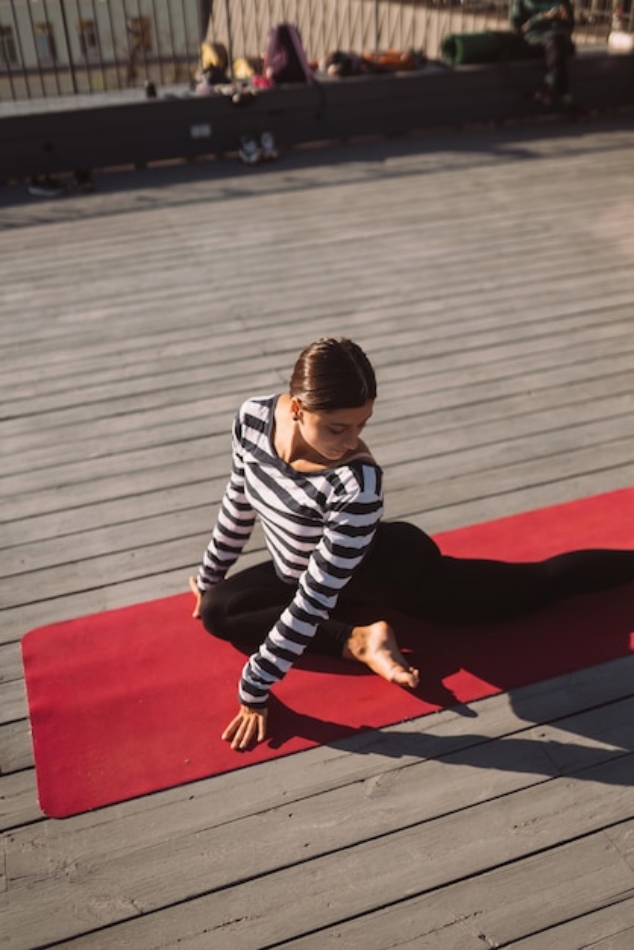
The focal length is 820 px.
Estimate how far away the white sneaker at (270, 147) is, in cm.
779.7
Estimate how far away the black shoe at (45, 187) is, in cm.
716.8
